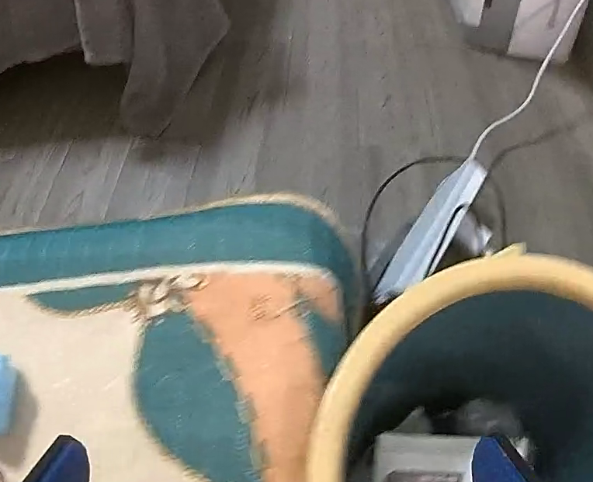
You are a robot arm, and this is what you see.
Say how far point (274,217) is from the medicine box at (422,474). In mm, please.
around 228 millimetres
How far does the medicine box at (422,474) lie from the point of view of this shot (mm)?
around 333 millimetres
800 millimetres — is point (274,217) closer than that to the camera? Reply YES or NO.
YES
Camera-to-point (439,75) range (mm)?
around 797 millimetres
For my depth test, please say which of point (81,63) and point (11,372) is the farther object.
point (81,63)
Tell me how far into the scene point (185,286) sits, measured from the camera. In mm, please.
around 297 millimetres
